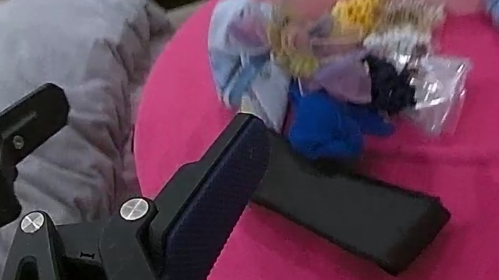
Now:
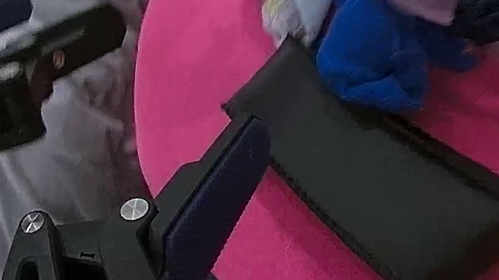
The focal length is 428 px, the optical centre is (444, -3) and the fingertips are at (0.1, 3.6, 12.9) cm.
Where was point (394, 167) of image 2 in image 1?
[352, 191]
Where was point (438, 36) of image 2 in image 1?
[364, 112]
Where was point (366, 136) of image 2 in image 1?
[332, 180]
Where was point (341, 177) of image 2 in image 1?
[321, 204]
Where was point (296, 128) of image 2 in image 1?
[284, 182]
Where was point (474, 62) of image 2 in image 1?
[391, 129]
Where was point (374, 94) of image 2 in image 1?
[332, 152]
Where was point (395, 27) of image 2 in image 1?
[336, 110]
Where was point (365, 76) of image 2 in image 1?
[324, 141]
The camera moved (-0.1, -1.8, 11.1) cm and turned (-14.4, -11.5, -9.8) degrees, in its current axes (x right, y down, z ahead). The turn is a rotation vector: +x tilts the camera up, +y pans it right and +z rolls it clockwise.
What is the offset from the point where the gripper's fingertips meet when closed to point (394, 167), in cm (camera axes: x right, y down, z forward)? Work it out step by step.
Match in image 1: (352, 191)
Lens distortion: too large to triangulate
Depth by eye ≈ 15.1 cm
Right of the camera ≈ -1.9 cm
Down from the camera ≈ 6.4 cm
Offset = (right, down, depth) - fingertips = (-1.9, 6.4, 15.1) - (0.1, 3.6, 12.9) = (-2.0, 2.8, 2.2) cm
Would the fingertips close on that exact spot? no
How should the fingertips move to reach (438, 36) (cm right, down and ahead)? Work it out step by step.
Match in image 1: (364, 112)
Lens distortion: too large to triangulate
Depth by eye ≈ 19.2 cm
Right of the camera = (x - centre x) × depth / focal length = (438 - 444) × 19.2 / 428 = -0.3 cm
Down from the camera = (y - centre y) × depth / focal length = (36 - (-3)) × 19.2 / 428 = 1.7 cm
Offset = (right, down, depth) - fingertips = (-0.3, 1.7, 19.2) - (0.1, 3.6, 12.9) = (-0.4, -1.9, 6.3) cm
Would the fingertips close on that exact spot? no
